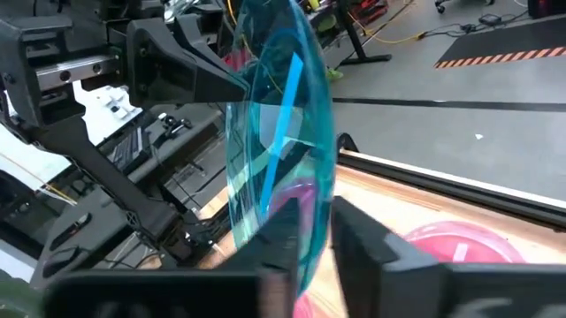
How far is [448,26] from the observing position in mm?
3128

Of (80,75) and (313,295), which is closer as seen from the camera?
(80,75)

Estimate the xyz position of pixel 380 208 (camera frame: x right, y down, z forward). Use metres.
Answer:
(0.157, 0.081, 0.489)

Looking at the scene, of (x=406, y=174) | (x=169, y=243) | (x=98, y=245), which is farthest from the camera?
(x=98, y=245)

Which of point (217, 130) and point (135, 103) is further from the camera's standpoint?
point (217, 130)

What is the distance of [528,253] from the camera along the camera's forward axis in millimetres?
326

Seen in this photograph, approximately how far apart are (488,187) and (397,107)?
7.203 ft

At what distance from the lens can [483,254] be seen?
0.349 m

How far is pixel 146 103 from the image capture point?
0.205 m

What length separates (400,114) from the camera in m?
2.339

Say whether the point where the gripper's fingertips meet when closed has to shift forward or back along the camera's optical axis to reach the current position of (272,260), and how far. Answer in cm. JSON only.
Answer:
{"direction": "back", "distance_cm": 4.9}

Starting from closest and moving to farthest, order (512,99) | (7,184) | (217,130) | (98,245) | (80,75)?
(80,75) → (98,245) → (217,130) → (512,99) → (7,184)

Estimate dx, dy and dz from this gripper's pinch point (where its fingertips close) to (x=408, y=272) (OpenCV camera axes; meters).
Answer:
(0.012, 0.002, -0.056)

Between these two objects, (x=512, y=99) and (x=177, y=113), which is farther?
(x=512, y=99)

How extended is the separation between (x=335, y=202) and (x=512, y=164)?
5.822ft

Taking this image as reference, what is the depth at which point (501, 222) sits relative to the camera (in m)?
0.368

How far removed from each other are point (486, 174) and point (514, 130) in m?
0.375

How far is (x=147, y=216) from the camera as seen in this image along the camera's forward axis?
54.9cm

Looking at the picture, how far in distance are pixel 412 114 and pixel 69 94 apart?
93.41 inches

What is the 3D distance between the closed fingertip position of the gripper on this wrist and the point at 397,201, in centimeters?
41.2

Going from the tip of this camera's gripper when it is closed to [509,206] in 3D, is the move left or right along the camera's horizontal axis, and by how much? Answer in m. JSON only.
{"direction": "right", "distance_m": 0.273}

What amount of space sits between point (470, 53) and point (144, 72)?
9.811 feet

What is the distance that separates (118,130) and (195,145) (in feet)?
8.683

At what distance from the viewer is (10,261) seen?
2.812 metres

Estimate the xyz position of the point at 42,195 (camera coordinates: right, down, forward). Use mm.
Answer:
(-2255, 322, 2606)

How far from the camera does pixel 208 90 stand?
7.88 inches

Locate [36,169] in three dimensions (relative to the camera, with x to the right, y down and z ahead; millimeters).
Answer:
(-2216, 75, 2498)
